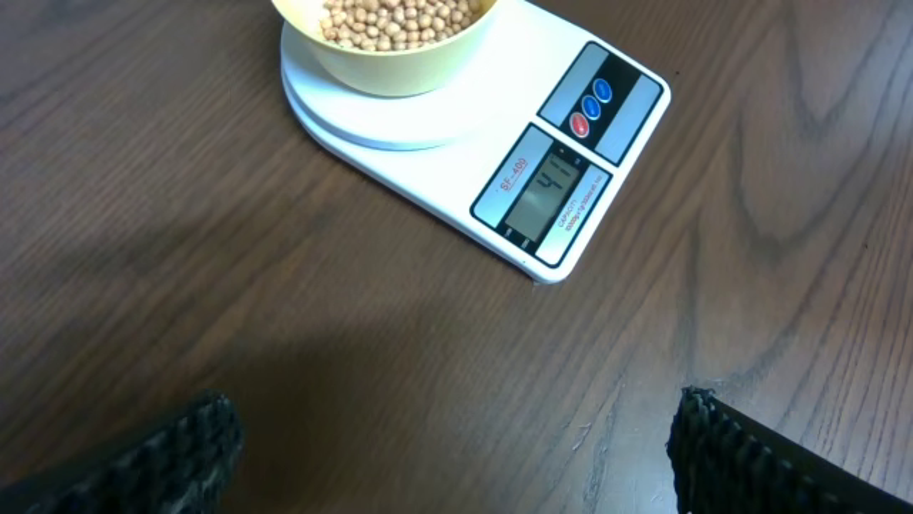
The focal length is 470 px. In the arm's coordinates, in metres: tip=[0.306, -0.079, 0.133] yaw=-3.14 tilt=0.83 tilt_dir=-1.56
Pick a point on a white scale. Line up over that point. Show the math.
White scale: pixel (571, 172)
Where the gripper would land: (458, 432)
Error right in the image ≈ 0.061 m
Error up in the image ≈ 0.134 m
Image right, in the arm's axes = (cos(yaw), sin(yaw)) = (cos(-3.14), sin(-3.14)) = (-1.000, -0.002)
Image up, in the arm's axes = (-sin(yaw), cos(yaw)) = (0.002, -1.000)
Move = error right × image right + error up × image up = 0.061 × (-1.000, -0.002) + 0.134 × (0.002, -1.000) = (-0.061, -0.134) m
Target = tip + move = (0.306, -0.079) + (-0.061, -0.134) = (0.245, -0.213) m
Distance to move = √((-0.061)² + (-0.134)²) = 0.147 m
Lined up to begin with (within 0.02 m)? 0.147 ≥ 0.02, so no
